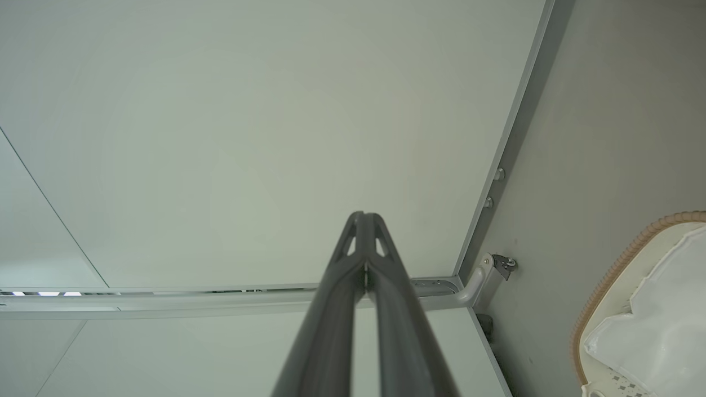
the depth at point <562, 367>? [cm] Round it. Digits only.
59

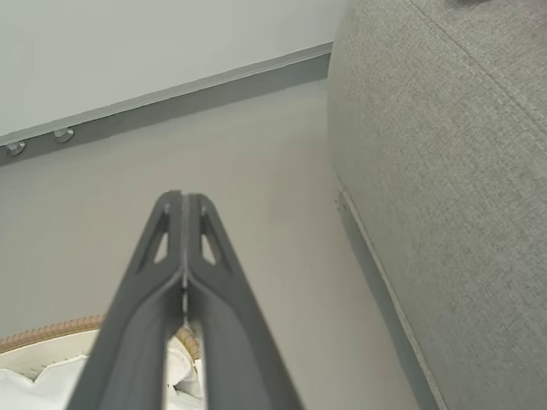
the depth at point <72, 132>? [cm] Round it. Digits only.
79

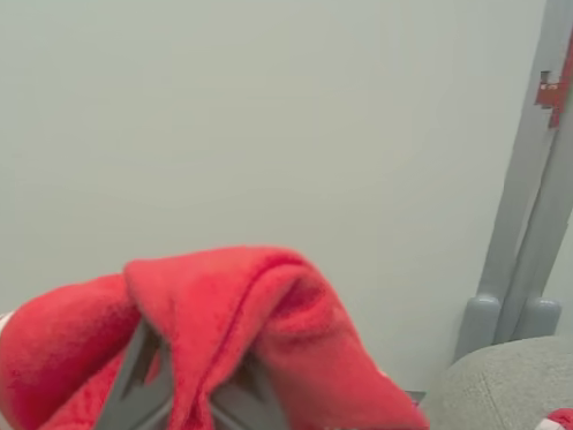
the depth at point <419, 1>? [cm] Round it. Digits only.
63

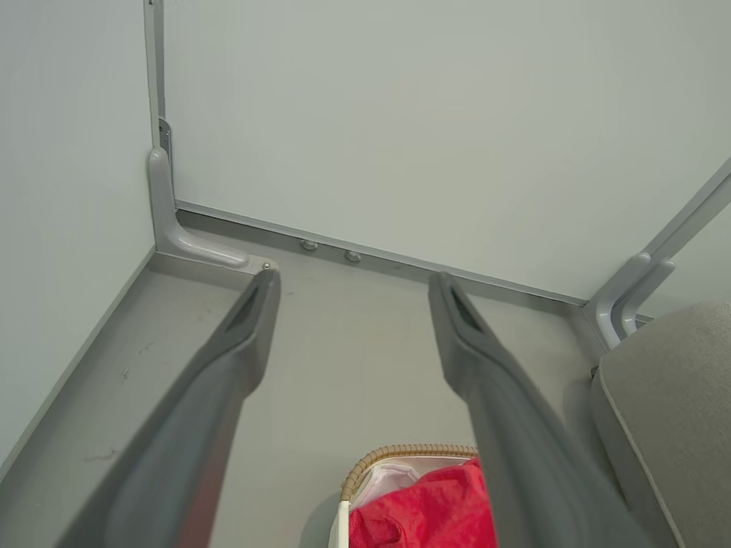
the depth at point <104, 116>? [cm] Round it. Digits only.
37

